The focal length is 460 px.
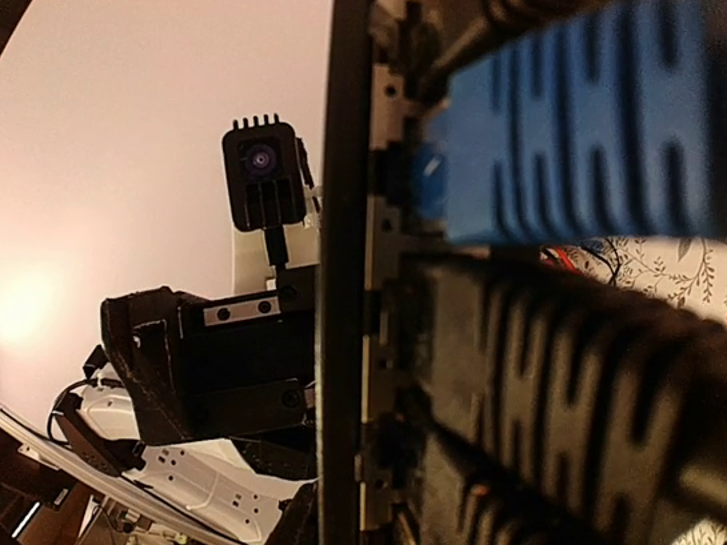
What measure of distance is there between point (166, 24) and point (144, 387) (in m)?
0.693

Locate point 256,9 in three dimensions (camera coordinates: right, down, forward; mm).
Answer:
(-174, -416, 629)

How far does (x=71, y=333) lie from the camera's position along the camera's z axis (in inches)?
26.87

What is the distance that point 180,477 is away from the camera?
443 millimetres

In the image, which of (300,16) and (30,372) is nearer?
(300,16)

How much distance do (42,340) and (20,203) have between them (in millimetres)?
246

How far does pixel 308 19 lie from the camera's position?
641 millimetres

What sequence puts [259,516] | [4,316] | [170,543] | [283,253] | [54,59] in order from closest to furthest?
[283,253] < [259,516] < [54,59] < [4,316] < [170,543]

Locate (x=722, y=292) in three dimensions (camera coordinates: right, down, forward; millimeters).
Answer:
(269, 16, 268)

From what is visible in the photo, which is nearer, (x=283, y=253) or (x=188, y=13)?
(x=283, y=253)

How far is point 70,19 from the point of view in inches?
23.12

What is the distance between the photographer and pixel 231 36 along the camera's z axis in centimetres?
63.3

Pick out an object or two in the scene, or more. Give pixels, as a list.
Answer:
- blue plug (598, 111)
- black plugs (558, 391)

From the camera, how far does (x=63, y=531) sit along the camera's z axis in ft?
13.629

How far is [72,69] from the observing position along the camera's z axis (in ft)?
1.989

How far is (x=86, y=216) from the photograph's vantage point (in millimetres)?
654

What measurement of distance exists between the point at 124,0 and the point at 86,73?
0.456 feet

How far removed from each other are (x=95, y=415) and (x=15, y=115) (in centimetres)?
59.8
